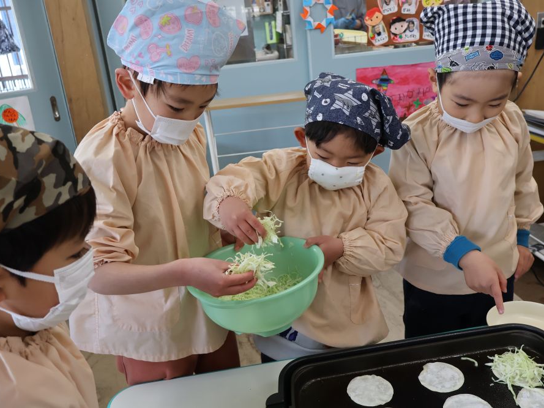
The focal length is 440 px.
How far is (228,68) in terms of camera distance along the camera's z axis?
2.93 m

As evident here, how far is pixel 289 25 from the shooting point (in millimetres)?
2900

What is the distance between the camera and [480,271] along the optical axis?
1.06 m

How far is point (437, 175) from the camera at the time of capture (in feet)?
4.04

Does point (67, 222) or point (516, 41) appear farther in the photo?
point (516, 41)

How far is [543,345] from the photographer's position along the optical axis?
951 millimetres

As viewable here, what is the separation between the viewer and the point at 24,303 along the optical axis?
0.66 metres

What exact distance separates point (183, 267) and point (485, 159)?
885mm

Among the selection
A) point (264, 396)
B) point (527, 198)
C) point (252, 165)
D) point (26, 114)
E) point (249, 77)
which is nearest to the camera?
point (264, 396)

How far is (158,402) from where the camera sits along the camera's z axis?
3.13 ft

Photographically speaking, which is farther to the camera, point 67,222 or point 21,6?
point 21,6

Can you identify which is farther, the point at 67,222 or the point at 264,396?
the point at 264,396

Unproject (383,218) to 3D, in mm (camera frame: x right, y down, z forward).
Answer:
(292, 37, 1142)

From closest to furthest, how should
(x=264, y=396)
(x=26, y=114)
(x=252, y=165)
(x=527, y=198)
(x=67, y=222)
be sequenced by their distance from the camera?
(x=67, y=222)
(x=264, y=396)
(x=252, y=165)
(x=527, y=198)
(x=26, y=114)

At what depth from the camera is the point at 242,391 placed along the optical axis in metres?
0.97

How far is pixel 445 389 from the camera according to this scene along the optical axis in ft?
2.94

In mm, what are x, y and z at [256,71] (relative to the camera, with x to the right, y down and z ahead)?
(-102, -887, 2947)

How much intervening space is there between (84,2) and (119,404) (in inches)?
94.1

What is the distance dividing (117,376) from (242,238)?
1566mm

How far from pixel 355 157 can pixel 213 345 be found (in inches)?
23.6

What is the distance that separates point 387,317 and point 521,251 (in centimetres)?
120

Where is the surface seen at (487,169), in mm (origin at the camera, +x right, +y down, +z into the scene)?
(601, -96, 1209)

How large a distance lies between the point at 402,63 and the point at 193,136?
227 cm
